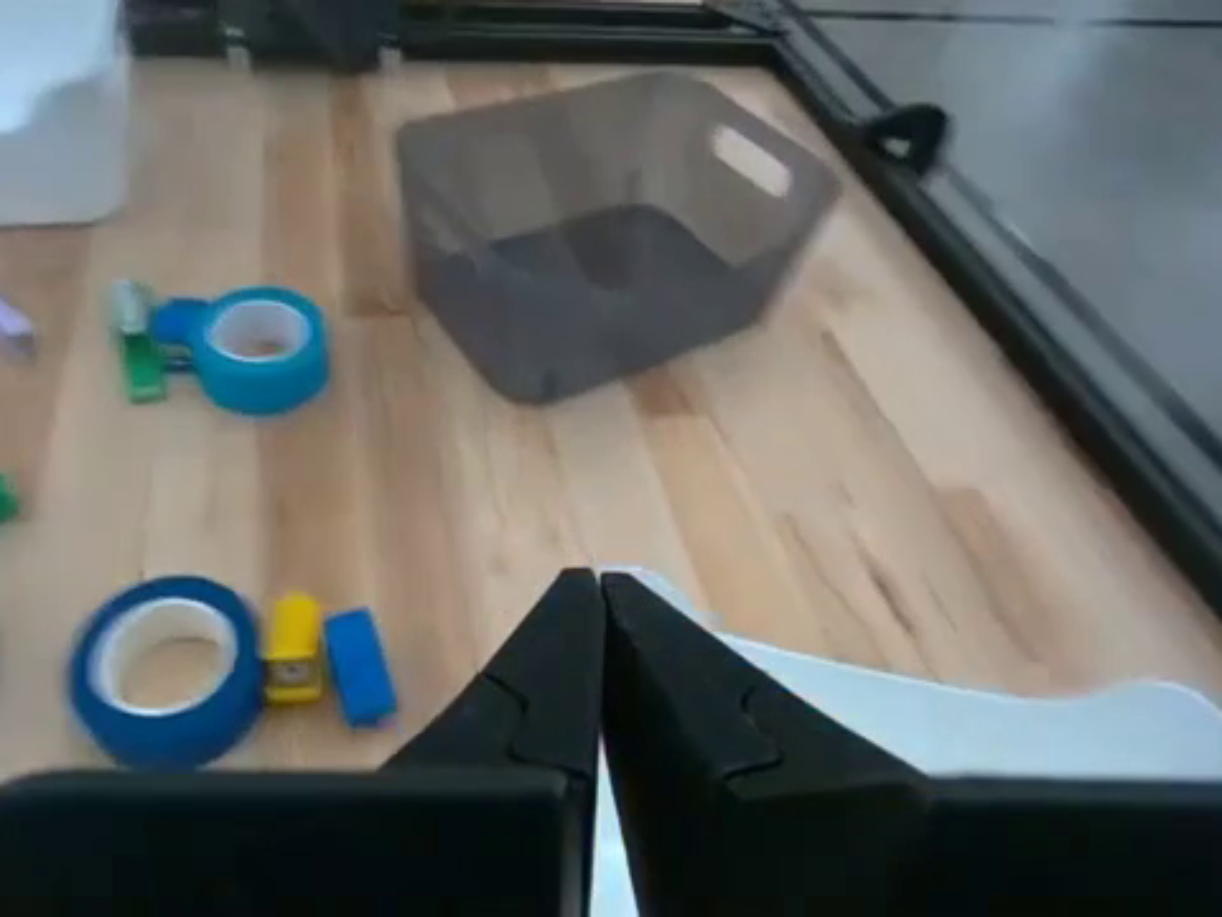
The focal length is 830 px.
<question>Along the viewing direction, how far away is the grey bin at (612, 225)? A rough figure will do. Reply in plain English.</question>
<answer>The depth at the grey bin at (612, 225) is 503 millimetres.</answer>
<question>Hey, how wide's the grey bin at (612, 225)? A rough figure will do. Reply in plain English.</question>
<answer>In reality, the grey bin at (612, 225) is 215 millimetres wide.</answer>
